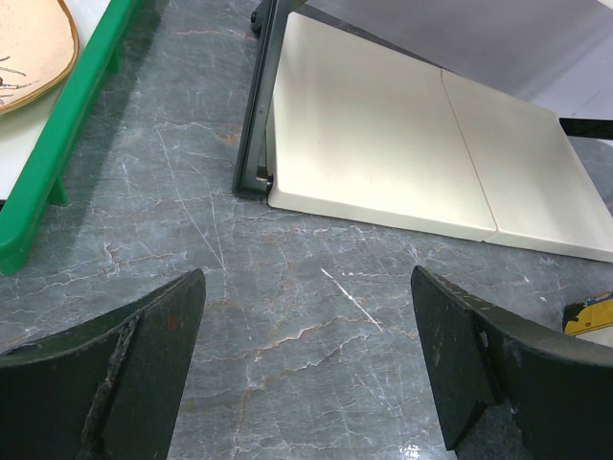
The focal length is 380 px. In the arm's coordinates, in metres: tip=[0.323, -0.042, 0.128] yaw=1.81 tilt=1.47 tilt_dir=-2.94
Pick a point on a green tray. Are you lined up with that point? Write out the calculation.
Green tray: at (39, 187)
Spot straight below the gripper: (238, 355)
Offset right in the picture ≈ -0.120 m
Offset up in the picture ≈ 0.052 m
Picture right, in the arm's axes = (cos(yaw), sin(yaw)) = (cos(1.81), sin(1.81)) = (-0.237, 0.972)
Picture up, in the arm's axes = (-sin(yaw), cos(yaw)) = (-0.972, -0.237)
Move = offset right * picture right + offset up * picture up = -0.120 * (-0.237, 0.972) + 0.052 * (-0.972, -0.237) = (-0.022, -0.129) m
New position = tip + move = (0.323, -0.042) + (-0.022, -0.129) = (0.301, -0.171) m
Length of the move = sqrt((-0.022)^2 + (-0.129)^2) = 0.131 m
Lined up (within 0.02 m)? 0.131 >= 0.02, so no
